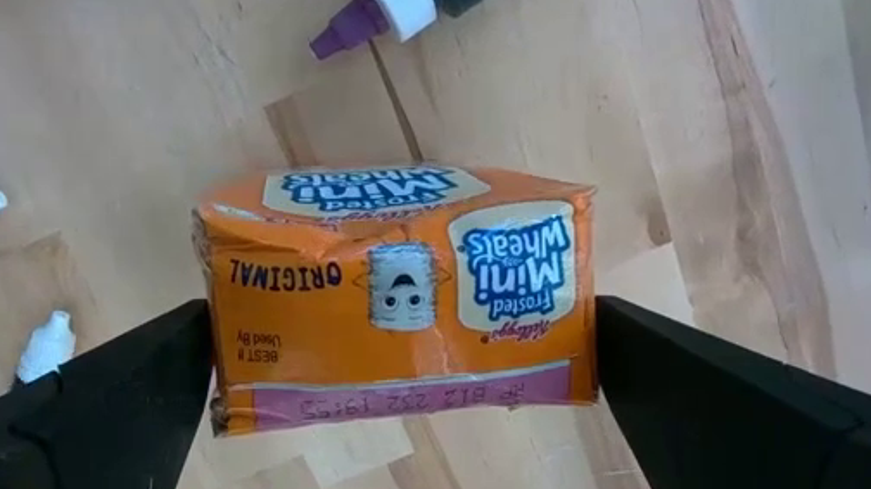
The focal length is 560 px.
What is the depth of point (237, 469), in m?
0.23
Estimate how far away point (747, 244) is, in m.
0.23
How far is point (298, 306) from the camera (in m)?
0.09
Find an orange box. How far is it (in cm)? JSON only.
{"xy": [398, 275], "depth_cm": 9.0}
